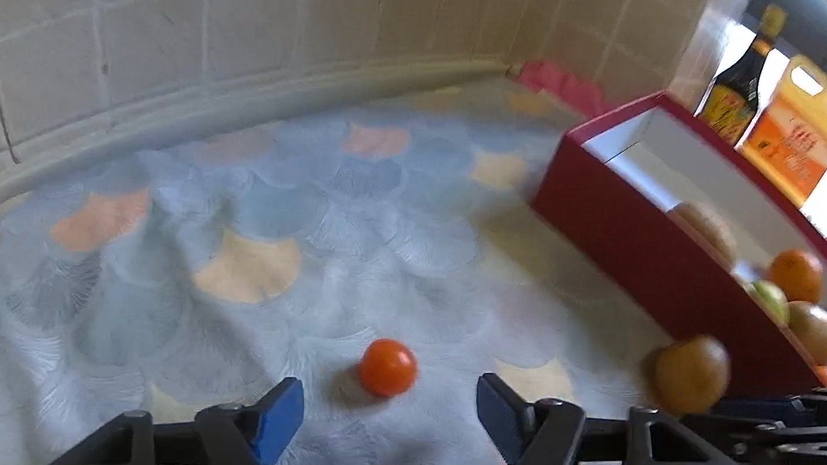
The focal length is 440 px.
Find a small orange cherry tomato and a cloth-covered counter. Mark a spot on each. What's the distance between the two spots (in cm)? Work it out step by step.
Small orange cherry tomato: at (387, 368), depth ≈ 16.9 cm
Cloth-covered counter: at (214, 251), depth ≈ 20.5 cm
Offset in the image plane ≈ 10.0 cm
Depth offset = 20.5 − 16.9 = 3.6 cm
Distance = √(offset in the image plane² + depth offset²) = √(10.0² + 3.6²) = 10.6 cm
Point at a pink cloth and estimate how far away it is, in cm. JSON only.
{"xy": [558, 83], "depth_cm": 42.8}
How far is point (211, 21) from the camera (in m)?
0.24
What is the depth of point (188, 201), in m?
0.22
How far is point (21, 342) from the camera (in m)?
0.14
